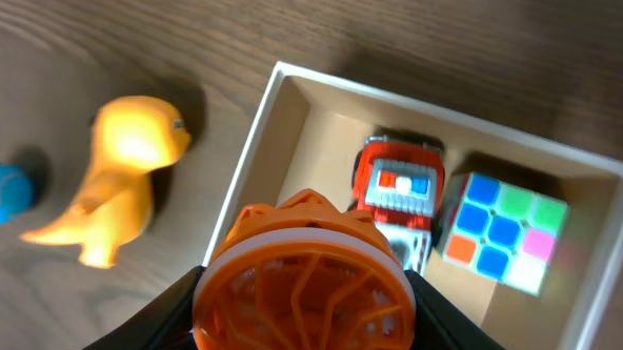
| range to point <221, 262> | 7.5 centimeters |
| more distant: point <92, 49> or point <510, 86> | Point <92, 49> |
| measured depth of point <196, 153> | 30.3 centimeters |
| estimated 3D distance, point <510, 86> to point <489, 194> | 10.5 centimeters |
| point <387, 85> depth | 27.6 centimeters |
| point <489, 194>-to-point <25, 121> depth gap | 12.9 centimeters |
